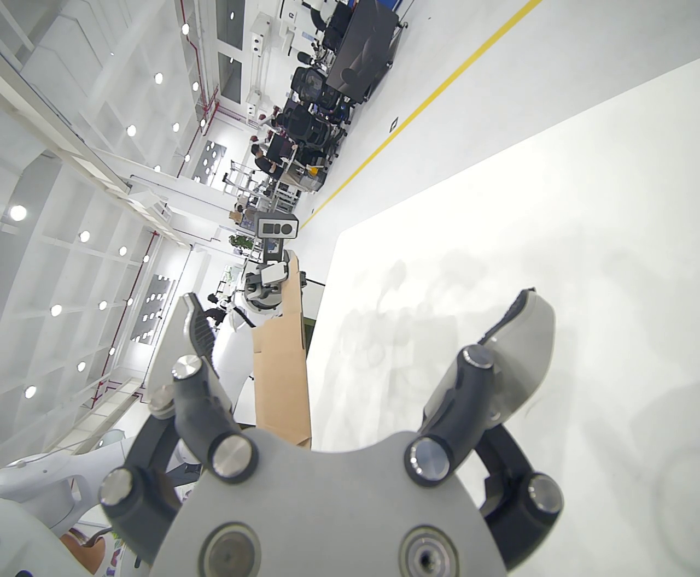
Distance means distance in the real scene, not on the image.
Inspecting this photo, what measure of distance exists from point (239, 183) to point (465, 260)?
265.40 inches

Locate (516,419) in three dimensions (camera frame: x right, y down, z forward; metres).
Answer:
(0.161, 0.133, 0.226)

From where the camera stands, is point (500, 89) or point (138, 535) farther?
point (500, 89)

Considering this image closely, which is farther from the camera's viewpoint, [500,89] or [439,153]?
[439,153]

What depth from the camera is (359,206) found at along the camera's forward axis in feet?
8.856

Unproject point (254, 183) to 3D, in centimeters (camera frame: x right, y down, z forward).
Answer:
(-204.9, -215.1, 595.6)

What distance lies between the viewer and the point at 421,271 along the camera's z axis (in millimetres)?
422

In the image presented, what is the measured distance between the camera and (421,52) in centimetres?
243.2

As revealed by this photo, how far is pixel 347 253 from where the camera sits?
2.507 ft

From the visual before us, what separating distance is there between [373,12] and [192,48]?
501.5 cm

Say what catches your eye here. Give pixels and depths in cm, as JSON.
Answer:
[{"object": "carton", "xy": [281, 370], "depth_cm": 26.8}]

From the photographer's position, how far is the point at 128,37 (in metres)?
3.547

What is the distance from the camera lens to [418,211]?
0.483 m

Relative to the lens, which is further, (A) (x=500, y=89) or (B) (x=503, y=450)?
(A) (x=500, y=89)

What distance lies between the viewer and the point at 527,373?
0.234 feet

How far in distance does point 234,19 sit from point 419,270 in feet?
24.617

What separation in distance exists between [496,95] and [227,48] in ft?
22.688

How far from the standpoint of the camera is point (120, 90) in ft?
13.278
